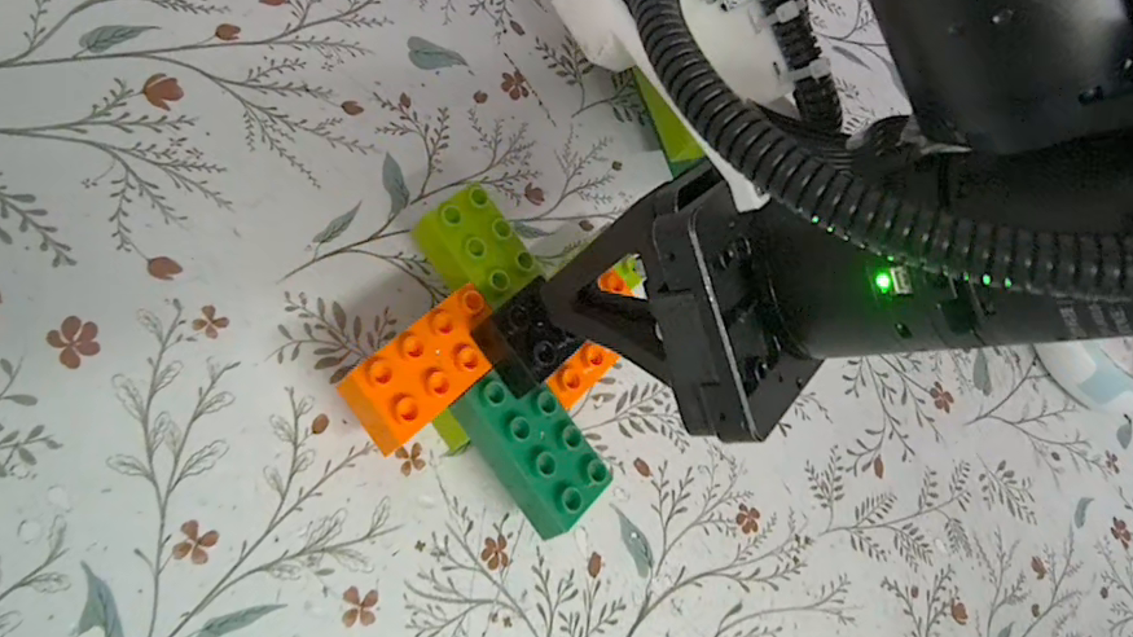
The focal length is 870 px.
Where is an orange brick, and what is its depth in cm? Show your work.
Location: (429, 364)
Edges: (361, 421), (471, 336)
Size in the image = sqrt((471 - 361)^2 + (421 - 336)^2) = 139 px
Actual size: about 5.0 cm
Distance = focal length * actual size / size in the image = 870 * 5.0 / 139 = 31.3 cm
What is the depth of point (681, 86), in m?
0.18
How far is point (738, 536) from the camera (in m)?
0.42
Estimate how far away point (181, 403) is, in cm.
31.8
